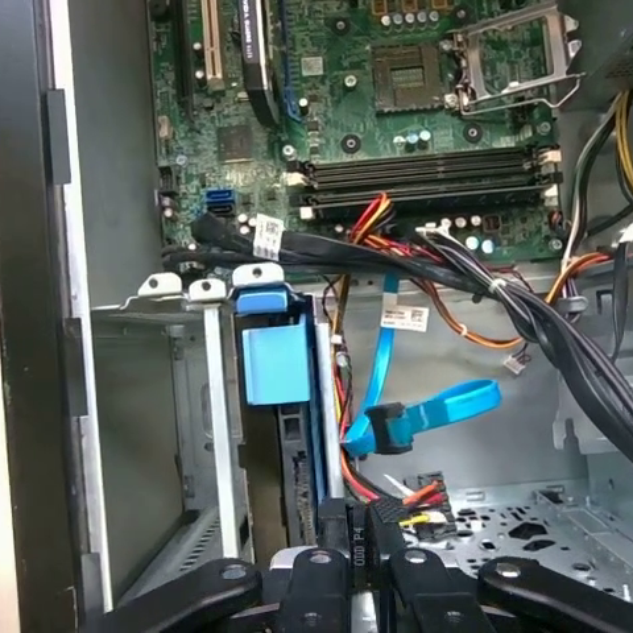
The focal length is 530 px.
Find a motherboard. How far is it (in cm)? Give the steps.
Pixel: (300, 108)
Opposite edges: (157, 131), (554, 131)
Apparent size = 554 - 157 = 397 px
Physical size ≈ 24.3 cm
Depth = focal length * physical size / apparent size = 530 * 24.3 / 397 = 32.4 cm
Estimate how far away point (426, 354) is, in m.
0.333
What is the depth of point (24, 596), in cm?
16.1
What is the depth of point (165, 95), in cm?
32.5
